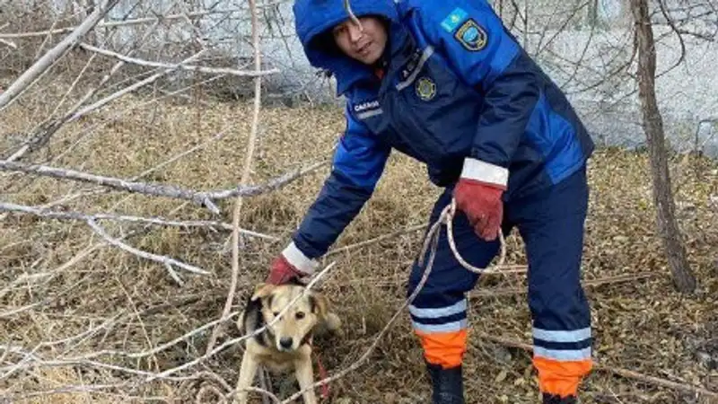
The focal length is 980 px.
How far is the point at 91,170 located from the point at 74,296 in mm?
1450

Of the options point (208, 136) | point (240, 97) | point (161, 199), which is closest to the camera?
point (161, 199)

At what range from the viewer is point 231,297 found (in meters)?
1.82

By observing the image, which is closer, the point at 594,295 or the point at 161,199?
the point at 594,295

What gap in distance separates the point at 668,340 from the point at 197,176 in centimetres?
267

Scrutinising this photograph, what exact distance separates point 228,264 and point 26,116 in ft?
6.35

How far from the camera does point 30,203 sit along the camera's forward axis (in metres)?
4.81

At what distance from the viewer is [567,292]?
9.50ft

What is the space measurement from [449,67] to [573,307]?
804mm

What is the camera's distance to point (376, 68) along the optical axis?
9.34ft

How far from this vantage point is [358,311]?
12.2ft

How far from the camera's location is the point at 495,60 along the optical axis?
274 centimetres

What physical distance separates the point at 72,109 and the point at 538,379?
2.16m

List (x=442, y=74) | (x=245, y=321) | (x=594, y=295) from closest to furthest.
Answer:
(x=442, y=74)
(x=245, y=321)
(x=594, y=295)

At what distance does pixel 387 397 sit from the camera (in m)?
3.47

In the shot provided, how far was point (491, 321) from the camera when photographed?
389cm

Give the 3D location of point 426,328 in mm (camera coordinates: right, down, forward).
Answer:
(221, 411, 3193)

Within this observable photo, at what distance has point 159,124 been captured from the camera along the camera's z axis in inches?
252

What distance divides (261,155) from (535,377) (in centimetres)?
286

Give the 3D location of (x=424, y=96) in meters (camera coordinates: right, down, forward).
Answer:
(0.19, -0.30, 2.80)

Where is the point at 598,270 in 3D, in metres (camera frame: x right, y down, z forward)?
(1.05, 0.30, 4.29)

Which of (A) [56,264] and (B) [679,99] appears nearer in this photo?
(A) [56,264]
